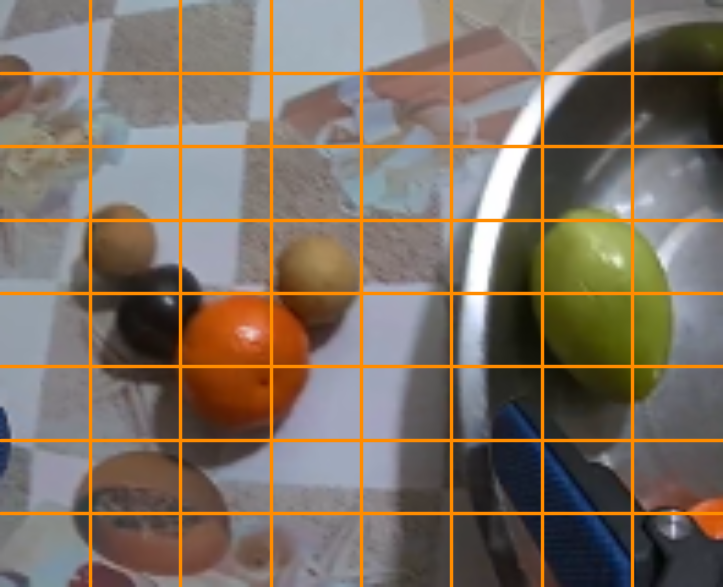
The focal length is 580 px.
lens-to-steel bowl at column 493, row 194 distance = 5.8 inches
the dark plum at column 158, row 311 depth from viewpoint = 6.1 inches
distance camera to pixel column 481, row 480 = 5.1 inches
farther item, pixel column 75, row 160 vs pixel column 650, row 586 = pixel column 75, row 160
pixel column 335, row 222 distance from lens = 7.2 inches
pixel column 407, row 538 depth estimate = 6.1 inches
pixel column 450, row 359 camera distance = 6.7 inches
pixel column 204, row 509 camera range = 6.3 inches
